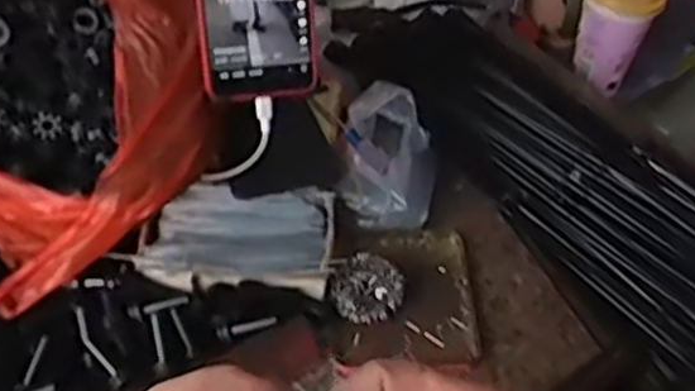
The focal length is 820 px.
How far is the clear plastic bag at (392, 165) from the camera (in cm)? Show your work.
Endpoints: (397, 84), (379, 231)
Physical size: about 11.7 cm
Apparent size = sqrt((397 - 379)^2 + (231 - 84)^2) = 148 px
Depth = focal length * physical size / apparent size = 820 * 11.7 / 148 = 64.8 cm
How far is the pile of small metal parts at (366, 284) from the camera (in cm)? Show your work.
Endpoints: (326, 289), (405, 289)
Physical size: about 5.6 cm
Apparent size = 405 - 326 = 79 px
Depth = focal length * physical size / apparent size = 820 * 5.6 / 79 = 58.1 cm
